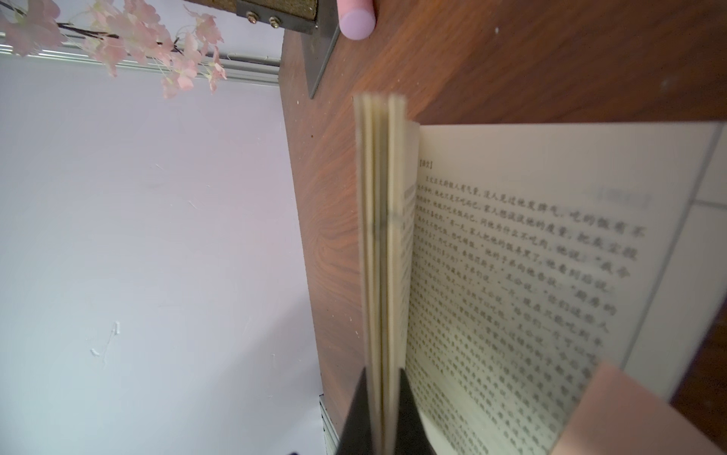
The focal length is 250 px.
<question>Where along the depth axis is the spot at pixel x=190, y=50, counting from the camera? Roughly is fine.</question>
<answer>It's about 367 mm away.</answer>
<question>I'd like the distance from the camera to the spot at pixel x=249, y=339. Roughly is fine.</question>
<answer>554 mm, roughly.</answer>
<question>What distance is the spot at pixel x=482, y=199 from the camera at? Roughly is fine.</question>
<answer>It's roughly 114 mm from the lens.</answer>
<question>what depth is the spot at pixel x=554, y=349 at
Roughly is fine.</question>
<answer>It's roughly 96 mm from the lens.</answer>
